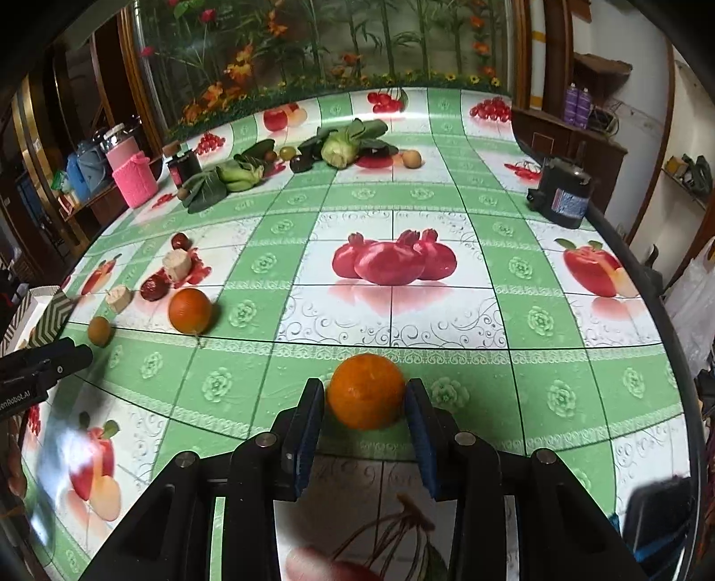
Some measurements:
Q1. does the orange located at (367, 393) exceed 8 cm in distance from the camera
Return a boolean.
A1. True

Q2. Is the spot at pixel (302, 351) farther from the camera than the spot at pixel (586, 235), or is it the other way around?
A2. The more distant is the spot at pixel (586, 235).

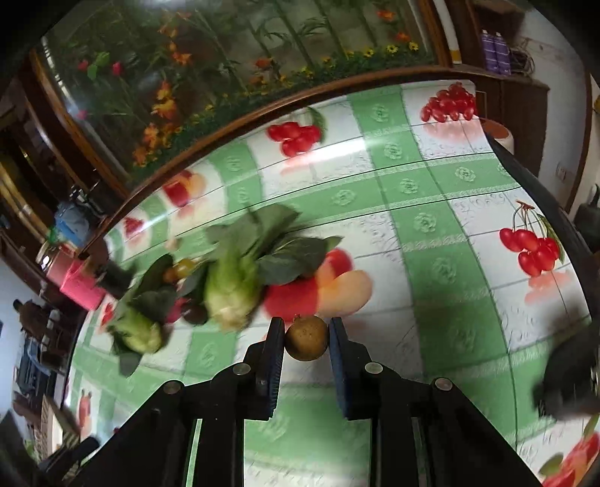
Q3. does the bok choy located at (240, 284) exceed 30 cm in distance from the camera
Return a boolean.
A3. False

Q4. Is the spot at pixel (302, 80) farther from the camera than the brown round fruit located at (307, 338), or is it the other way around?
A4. The more distant is the spot at pixel (302, 80).

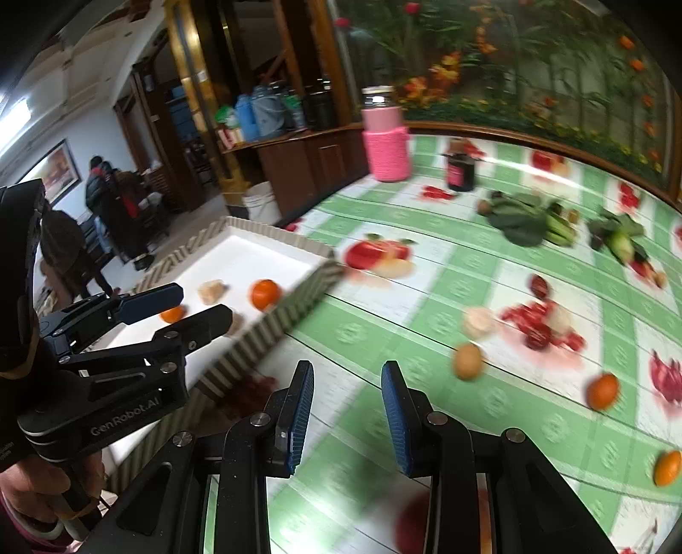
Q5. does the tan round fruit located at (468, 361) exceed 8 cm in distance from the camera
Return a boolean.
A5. True

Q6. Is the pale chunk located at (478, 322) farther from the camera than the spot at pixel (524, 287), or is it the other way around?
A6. The more distant is the spot at pixel (524, 287).

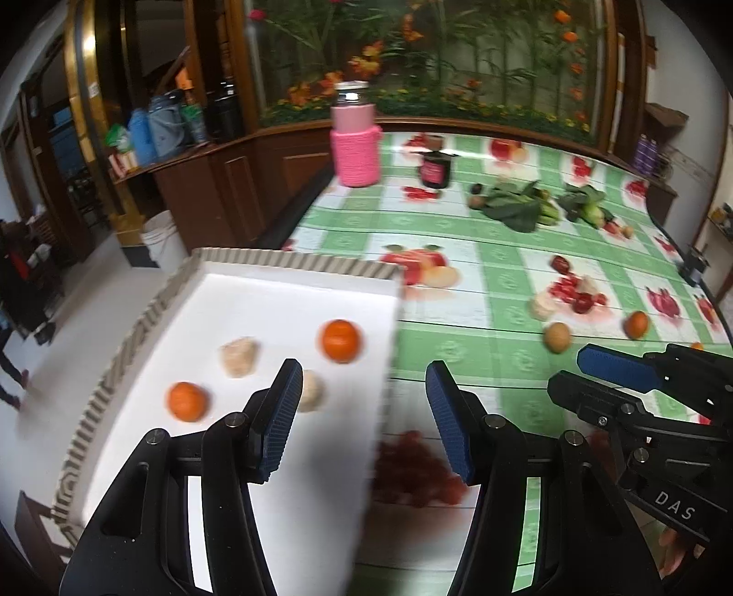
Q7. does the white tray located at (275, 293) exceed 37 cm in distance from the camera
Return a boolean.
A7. False

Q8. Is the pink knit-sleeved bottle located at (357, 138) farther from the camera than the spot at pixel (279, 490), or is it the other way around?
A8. The more distant is the pink knit-sleeved bottle located at (357, 138).

